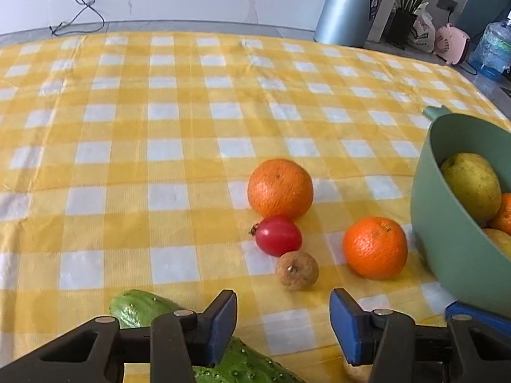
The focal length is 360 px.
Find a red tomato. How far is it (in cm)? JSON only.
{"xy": [276, 234], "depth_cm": 23.4}
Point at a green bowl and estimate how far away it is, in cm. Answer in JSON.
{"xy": [461, 256], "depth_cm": 21.6}
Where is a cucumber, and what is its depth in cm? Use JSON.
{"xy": [244, 371], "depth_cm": 15.6}
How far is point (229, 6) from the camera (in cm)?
147.1
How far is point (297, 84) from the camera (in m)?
0.418
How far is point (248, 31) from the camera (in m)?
1.495
